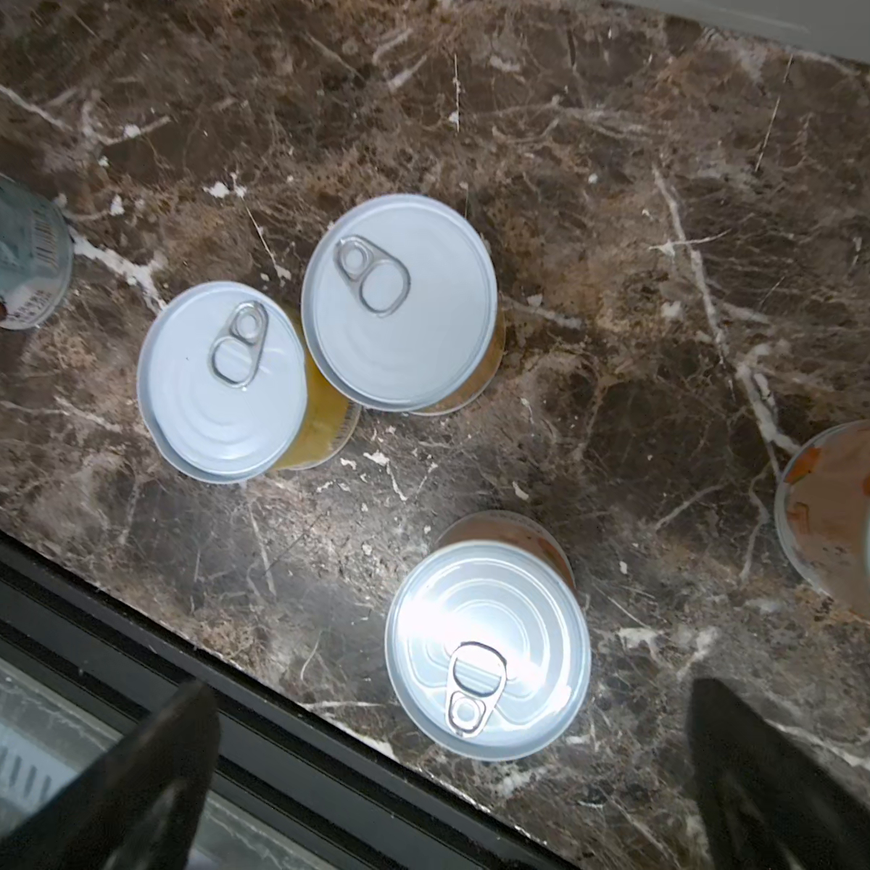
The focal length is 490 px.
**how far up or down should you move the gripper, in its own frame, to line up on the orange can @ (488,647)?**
5.9 centimeters down

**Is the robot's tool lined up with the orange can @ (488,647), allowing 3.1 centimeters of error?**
nope

